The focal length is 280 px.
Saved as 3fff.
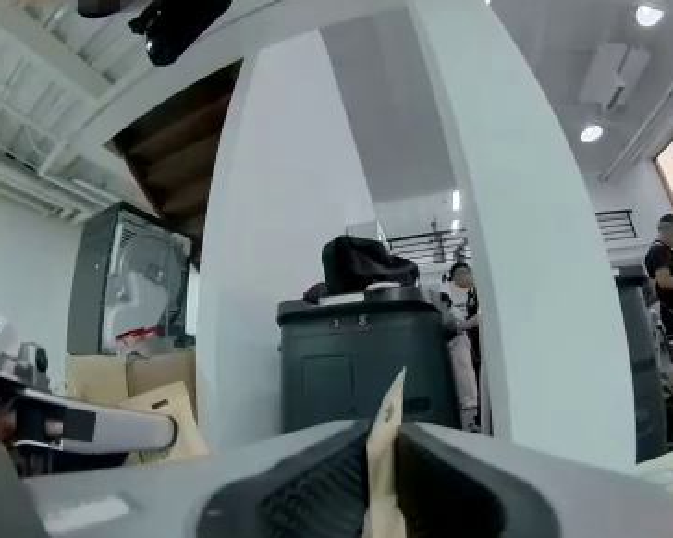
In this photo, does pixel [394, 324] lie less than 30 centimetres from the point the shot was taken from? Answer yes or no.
No.
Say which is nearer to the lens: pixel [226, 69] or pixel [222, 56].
pixel [222, 56]
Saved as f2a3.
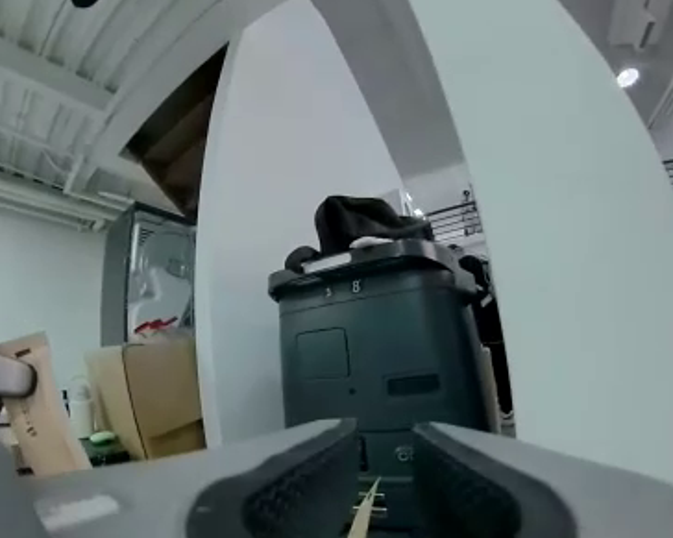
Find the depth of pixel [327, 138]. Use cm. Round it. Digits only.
182
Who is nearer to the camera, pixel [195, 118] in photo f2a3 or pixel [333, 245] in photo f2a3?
pixel [333, 245] in photo f2a3
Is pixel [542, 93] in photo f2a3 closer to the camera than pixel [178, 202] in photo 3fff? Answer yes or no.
Yes.
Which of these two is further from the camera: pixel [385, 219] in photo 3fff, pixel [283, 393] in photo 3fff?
pixel [385, 219] in photo 3fff
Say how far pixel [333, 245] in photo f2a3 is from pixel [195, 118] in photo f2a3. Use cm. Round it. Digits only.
173
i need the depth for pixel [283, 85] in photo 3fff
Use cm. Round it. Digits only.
152
